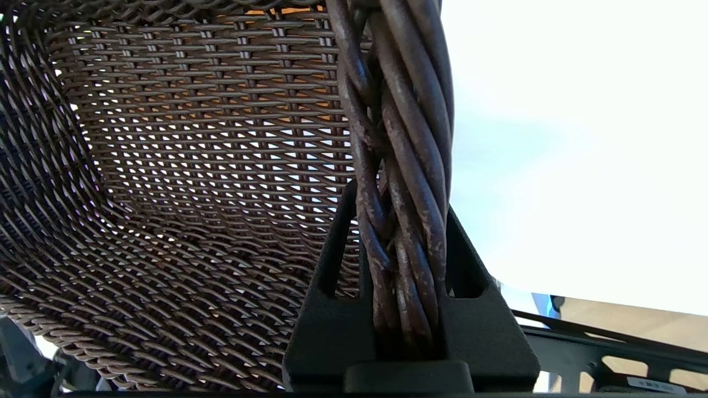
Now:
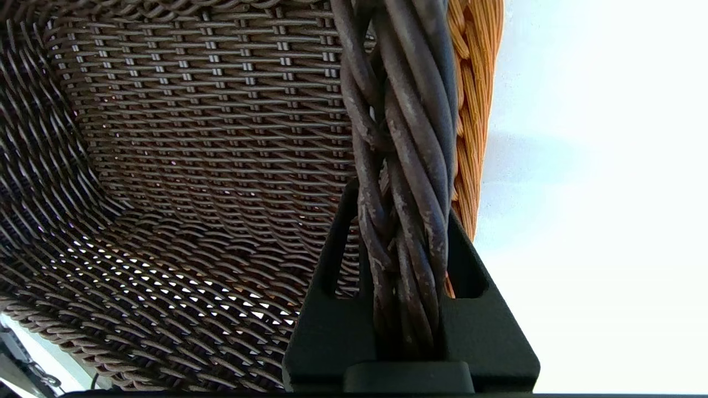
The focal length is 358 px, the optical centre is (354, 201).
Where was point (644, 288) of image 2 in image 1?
[553, 143]
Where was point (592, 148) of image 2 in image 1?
[496, 26]
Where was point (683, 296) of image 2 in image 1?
[582, 144]
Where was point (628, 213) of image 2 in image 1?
[530, 76]
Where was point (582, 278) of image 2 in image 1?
[507, 143]
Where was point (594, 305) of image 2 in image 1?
[520, 169]
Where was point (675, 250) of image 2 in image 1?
[568, 103]
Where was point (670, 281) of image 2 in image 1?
[570, 133]
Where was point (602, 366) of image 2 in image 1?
[536, 233]
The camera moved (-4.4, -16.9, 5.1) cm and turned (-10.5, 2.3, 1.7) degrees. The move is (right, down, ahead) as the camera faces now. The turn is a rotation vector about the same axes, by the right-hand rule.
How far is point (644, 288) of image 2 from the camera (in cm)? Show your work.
In image 1: (553, 143)
Lens distortion: small
Without the rotation = (553, 143) rotated by (10.5, -2.3, -1.7) degrees = (541, 69)
Parallax in y = 69 − 288 = -219 px
Pixels from centre = 69 − 201 = -132 px
Depth = (focal length × move down − pixels from centre × move ahead) / parallax = (358 × (-16.9) − (-132) × 5.1) / (-219) = (-6050.2 − (-673.2)) / (-219) = -5377 / (-219) = 24.6 cm
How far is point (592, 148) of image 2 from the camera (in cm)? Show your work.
In image 1: (496, 26)
Lens distortion: small
Without the rotation = (496, 26) rotated by (10.5, -2.3, -1.7) degrees = (488, -65)
Parallax in y = -65 − 148 = -213 px
Pixels from centre = -65 − 201 = -266 px
Depth = (focal length × move down − pixels from centre × move ahead) / parallax = (358 × (-16.9) − (-266) × 5.1) / (-213) = (-6050.2 − (-1356.6)) / (-213) = -4693.6 / (-213) = 22.0 cm
